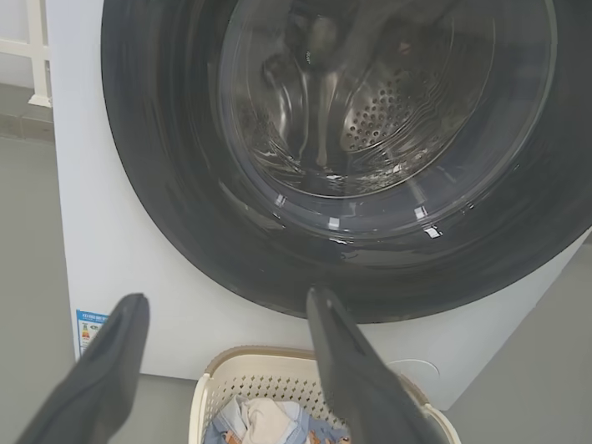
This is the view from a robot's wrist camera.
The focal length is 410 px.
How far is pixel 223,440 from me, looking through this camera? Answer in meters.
Around 0.485 m.
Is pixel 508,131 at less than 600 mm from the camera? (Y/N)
Y.
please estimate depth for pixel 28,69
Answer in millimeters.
Around 1213 mm.
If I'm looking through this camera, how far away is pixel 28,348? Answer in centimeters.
Around 57.8 cm.
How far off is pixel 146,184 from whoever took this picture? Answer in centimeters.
Around 38.9 cm.
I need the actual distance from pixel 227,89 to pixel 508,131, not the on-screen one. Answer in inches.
Around 10.8 in.
